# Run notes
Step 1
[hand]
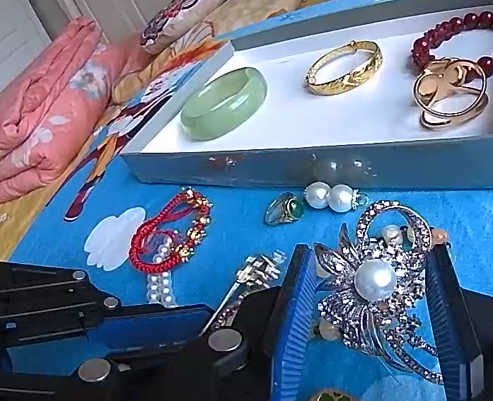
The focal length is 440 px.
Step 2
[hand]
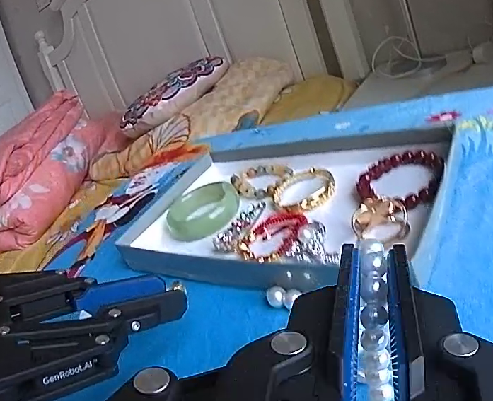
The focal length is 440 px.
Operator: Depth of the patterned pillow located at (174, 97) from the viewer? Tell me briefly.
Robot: Depth: 1154mm.
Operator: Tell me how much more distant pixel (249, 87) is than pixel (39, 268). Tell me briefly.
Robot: The gap is 208mm.
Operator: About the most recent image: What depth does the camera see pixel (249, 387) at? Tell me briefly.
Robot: Looks like 71mm.
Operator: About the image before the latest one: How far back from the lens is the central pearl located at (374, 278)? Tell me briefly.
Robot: 109mm, roughly.
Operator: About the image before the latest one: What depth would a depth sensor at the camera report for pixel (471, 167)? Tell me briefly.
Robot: Looks like 164mm.
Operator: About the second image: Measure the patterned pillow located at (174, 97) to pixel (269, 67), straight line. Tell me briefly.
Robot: Somewhere around 311mm.
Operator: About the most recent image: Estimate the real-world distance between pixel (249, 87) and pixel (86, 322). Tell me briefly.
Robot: I'd say 1055mm.
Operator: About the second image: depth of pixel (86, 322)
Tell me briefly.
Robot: I'd estimate 202mm.
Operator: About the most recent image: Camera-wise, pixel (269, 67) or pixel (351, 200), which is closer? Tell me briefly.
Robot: Looks like pixel (351, 200).
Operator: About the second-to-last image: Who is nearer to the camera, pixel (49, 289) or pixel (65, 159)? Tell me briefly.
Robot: I'd say pixel (49, 289).
